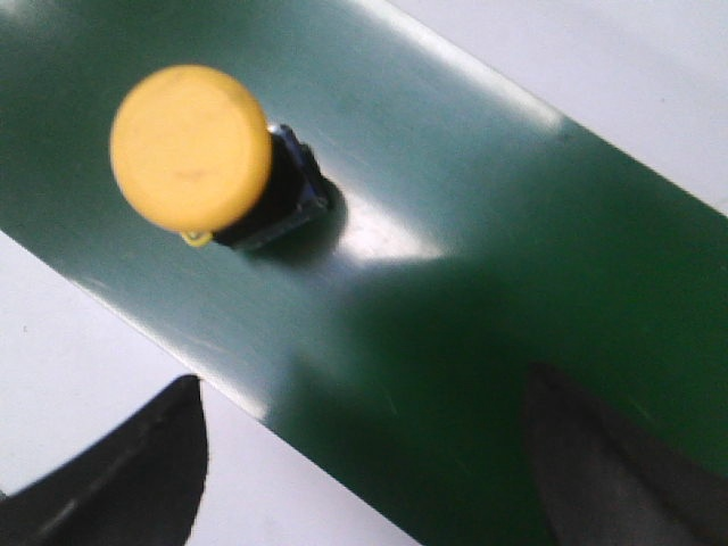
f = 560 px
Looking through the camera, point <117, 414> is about 28 centimetres away.
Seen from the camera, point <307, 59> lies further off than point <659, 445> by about 12 centimetres.
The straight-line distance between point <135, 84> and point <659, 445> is 20 centimetres.
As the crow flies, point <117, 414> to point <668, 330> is 25 centimetres.
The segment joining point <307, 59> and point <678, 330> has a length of 16 centimetres.
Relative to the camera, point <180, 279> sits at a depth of 20 centimetres.
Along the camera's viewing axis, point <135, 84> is 21 centimetres out.
